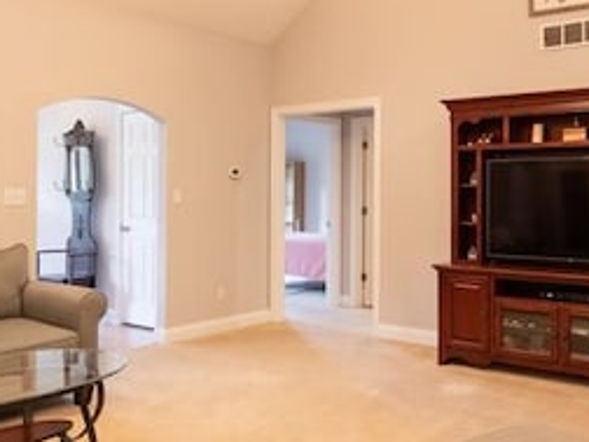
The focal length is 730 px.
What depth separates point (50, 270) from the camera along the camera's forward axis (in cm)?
859

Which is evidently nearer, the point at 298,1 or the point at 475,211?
the point at 475,211

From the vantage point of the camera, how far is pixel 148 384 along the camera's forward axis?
4.90 metres

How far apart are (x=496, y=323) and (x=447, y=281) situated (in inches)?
19.0

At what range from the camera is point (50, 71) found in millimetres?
5482

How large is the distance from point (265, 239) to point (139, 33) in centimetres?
234

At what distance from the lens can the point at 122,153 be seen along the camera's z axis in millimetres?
6979

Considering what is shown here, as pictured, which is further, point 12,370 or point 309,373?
point 309,373

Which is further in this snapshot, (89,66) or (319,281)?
(319,281)

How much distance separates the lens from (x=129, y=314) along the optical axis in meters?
6.95

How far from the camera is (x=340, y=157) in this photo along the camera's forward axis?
842cm

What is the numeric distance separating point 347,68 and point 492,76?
1430 mm

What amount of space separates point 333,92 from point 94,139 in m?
2.46

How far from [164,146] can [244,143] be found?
0.92 m

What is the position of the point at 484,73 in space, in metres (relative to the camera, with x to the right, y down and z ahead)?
(1.52, -1.17, 5.67)

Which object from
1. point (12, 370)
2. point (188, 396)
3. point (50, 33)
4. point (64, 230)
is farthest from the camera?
point (64, 230)

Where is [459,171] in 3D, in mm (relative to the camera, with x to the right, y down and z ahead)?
(1280, -385, 5560)

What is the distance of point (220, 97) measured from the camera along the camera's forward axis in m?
6.74

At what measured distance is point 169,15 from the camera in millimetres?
6208

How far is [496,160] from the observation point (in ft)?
17.4

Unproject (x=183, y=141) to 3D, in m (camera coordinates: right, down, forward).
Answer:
(-0.98, -0.71, 6.45)

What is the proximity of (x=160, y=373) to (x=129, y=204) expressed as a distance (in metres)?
2.15

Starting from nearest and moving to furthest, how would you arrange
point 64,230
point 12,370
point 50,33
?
point 12,370 < point 50,33 < point 64,230
